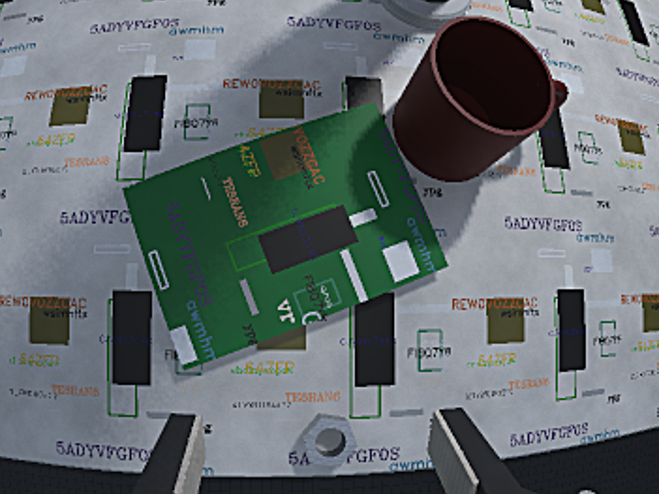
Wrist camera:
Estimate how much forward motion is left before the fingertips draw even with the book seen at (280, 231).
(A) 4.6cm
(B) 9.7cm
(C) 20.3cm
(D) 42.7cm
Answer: (C) 20.3cm
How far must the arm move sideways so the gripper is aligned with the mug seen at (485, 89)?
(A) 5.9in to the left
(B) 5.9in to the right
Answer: (B) 5.9in to the right
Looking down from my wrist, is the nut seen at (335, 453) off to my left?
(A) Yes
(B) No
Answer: (B) No
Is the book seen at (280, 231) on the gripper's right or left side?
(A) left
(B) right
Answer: (A) left
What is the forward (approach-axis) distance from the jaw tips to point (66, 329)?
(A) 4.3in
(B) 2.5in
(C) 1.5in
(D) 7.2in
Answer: (D) 7.2in
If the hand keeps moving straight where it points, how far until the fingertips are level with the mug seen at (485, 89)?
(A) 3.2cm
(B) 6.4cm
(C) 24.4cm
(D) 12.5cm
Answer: (C) 24.4cm
